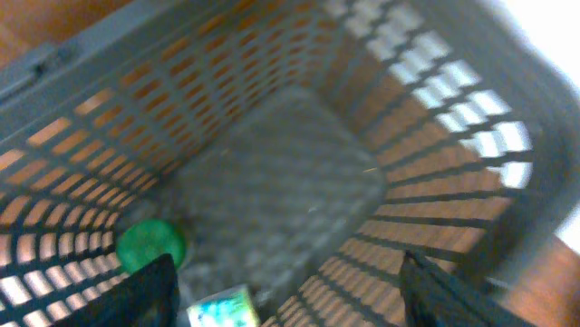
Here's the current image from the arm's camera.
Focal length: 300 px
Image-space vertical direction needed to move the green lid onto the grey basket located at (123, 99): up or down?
up
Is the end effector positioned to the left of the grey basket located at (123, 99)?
No.
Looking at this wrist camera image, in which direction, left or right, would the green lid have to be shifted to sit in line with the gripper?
right
